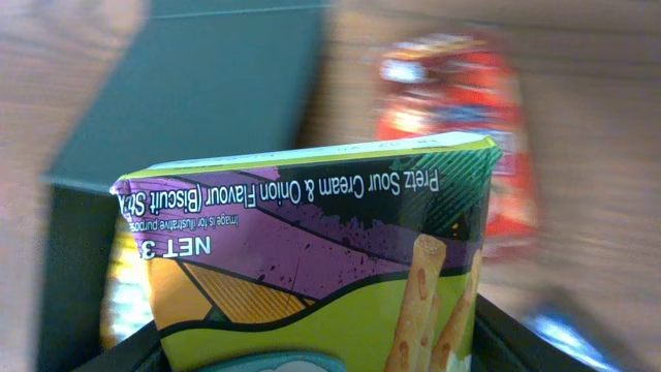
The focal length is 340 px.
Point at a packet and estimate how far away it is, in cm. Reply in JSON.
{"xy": [308, 246], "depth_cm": 6.6}
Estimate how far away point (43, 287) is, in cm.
26.6
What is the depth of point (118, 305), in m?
0.314
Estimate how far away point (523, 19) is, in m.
0.224
